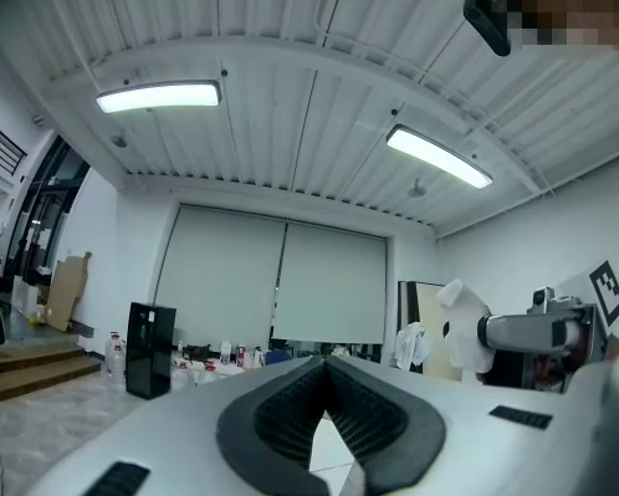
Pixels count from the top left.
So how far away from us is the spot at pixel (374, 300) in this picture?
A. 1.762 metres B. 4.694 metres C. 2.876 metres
C
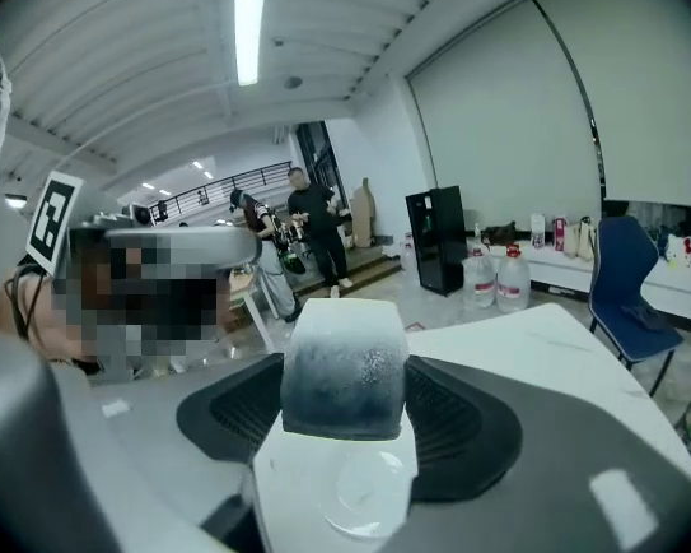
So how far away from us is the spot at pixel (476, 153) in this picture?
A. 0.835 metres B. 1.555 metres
B
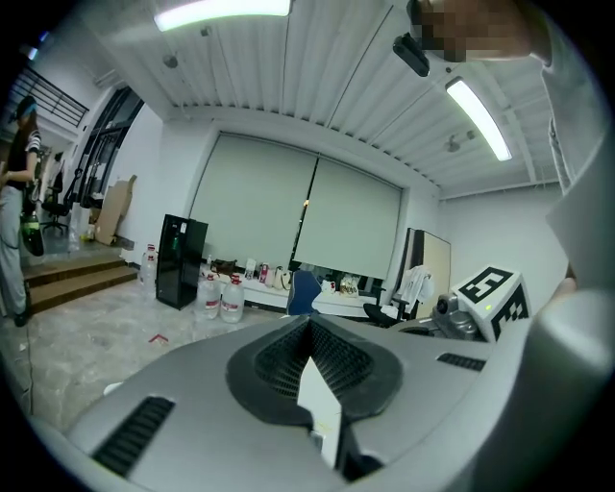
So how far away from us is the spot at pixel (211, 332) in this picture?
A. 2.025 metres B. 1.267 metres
B
